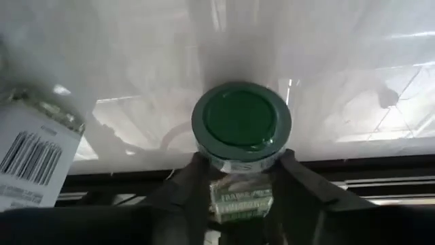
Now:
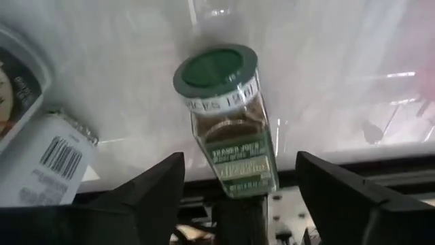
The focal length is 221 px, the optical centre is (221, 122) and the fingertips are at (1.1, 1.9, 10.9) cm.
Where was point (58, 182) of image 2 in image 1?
[30, 190]
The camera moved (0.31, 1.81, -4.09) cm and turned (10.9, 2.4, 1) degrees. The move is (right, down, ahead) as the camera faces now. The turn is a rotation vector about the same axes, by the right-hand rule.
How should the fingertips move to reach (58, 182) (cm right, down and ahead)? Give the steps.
In image 1: (30, 190)
Lens distortion: small
Corrected for the turn = (30, 190) rotated by (-10.9, -2.4, -1) degrees = (-3, 248)
Shift in y = 248 - 182 = 66 px
Pixels from centre = 248 - 122 = 126 px
Depth = (focal length * move down - pixels from centre * move ahead) / shift = (221 * 1.81 - 126 * (-4.09)) / 66 = (400.01 - (-515.34)) / 66 = 915.35 / 66 = 13.9 cm
Right of the camera ≈ -10.4 cm
Down from the camera ≈ 3.8 cm
From the fingertips = (right, down, depth) - fingertips = (-10.4, 3.8, 13.9) - (1.1, 1.9, 10.9) = (-11.5, 1.9, 3.0) cm
If I closed now, would that point be between the fingertips? no
